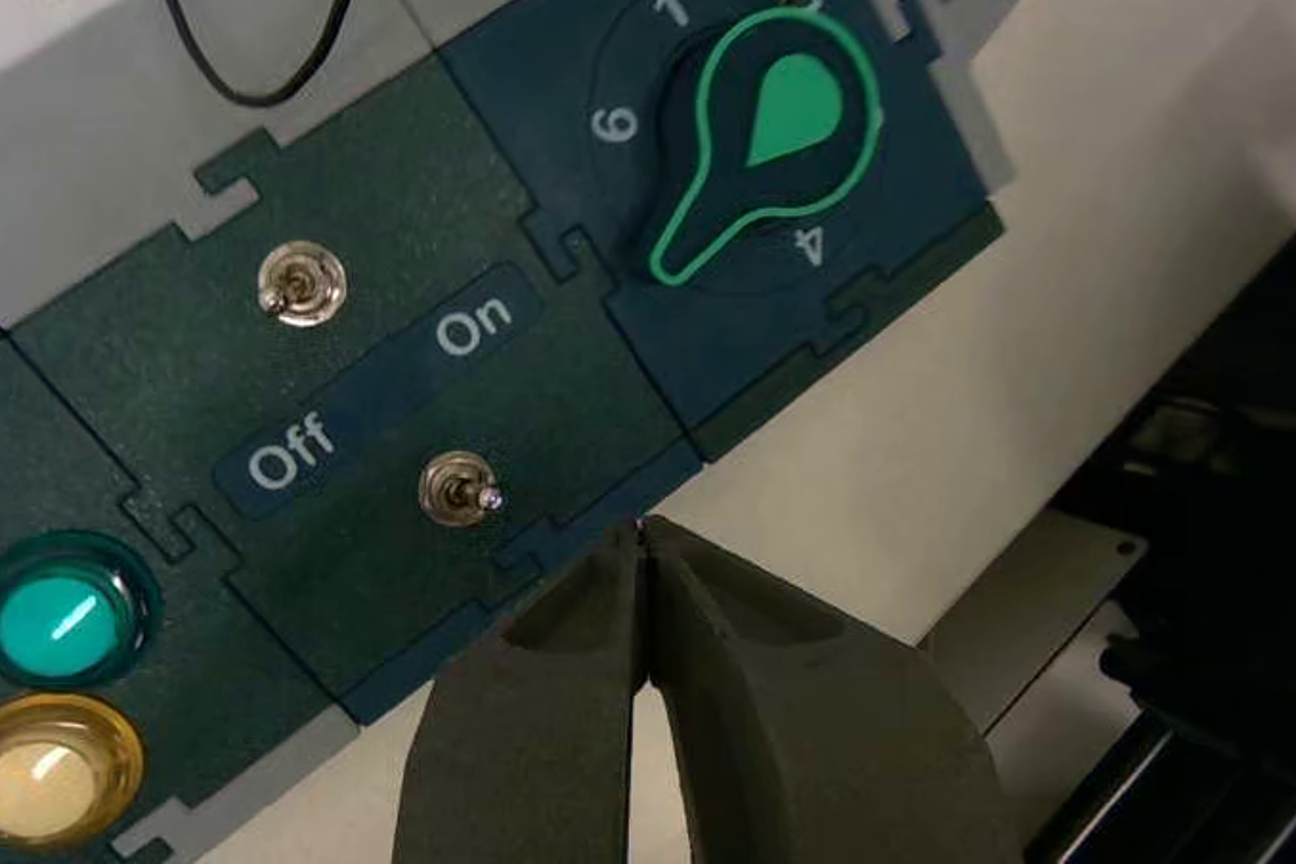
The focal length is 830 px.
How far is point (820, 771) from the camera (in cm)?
7.0
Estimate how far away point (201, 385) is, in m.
0.18
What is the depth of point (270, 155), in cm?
17.9
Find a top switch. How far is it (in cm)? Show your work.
Pixel: (299, 285)
Opposite edges: (259, 284), (346, 284)
Span in the image = 346 − 259 = 87 px
Physical span ≈ 1.9 cm
Distance from the camera = focal length × physical span / span in the image = 830 × 1.9 / 87 = 18.1 cm
